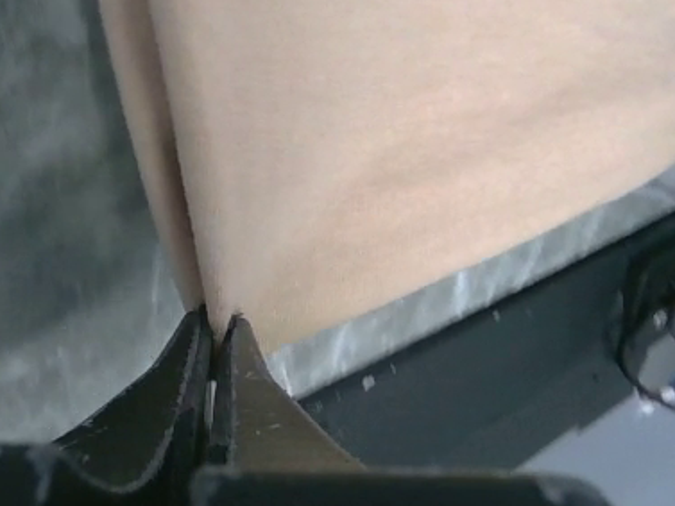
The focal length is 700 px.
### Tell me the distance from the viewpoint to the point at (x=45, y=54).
The point at (x=45, y=54) appears at a camera distance of 14.5 centimeters.

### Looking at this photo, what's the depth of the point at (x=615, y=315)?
The scene depth at the point at (x=615, y=315) is 40.7 centimeters.

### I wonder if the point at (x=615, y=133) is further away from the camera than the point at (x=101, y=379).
yes

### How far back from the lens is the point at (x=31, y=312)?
In this image, the depth of the point at (x=31, y=312) is roughly 16.5 centimeters.

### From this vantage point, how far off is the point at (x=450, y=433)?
The camera is separated from the point at (x=450, y=433) by 32.8 centimeters.

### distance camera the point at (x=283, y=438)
The point at (x=283, y=438) is at a depth of 8.2 centimeters.

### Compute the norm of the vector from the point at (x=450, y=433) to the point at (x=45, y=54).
The vector from the point at (x=450, y=433) to the point at (x=45, y=54) has a length of 25.0 centimeters.

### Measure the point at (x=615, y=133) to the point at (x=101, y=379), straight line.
The vector from the point at (x=615, y=133) to the point at (x=101, y=379) has a length of 19.3 centimeters.

